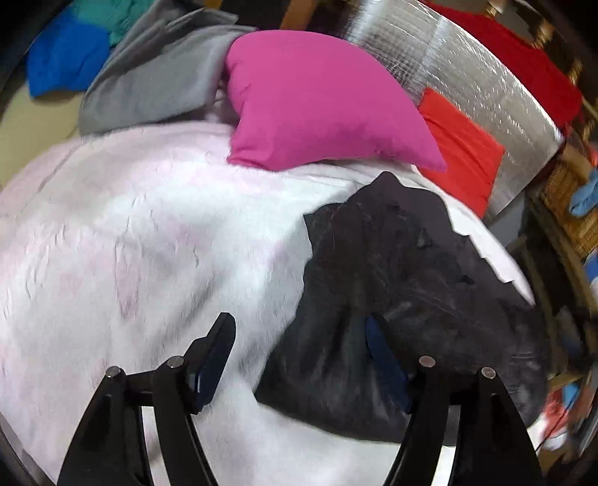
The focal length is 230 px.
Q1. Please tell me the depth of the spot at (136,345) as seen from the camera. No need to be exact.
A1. 13 cm

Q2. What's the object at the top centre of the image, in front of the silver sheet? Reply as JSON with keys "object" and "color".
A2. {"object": "pillow", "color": "pink"}

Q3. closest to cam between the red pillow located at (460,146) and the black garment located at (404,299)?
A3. The black garment

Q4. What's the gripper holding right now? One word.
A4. Nothing

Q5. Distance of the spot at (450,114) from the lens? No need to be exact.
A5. 57 cm

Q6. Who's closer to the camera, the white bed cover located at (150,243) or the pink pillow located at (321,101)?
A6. The white bed cover

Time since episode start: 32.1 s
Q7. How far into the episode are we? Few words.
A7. 32.1 s in

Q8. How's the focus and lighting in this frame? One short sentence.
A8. The scene is brightly lit but a bit soft and blurry.

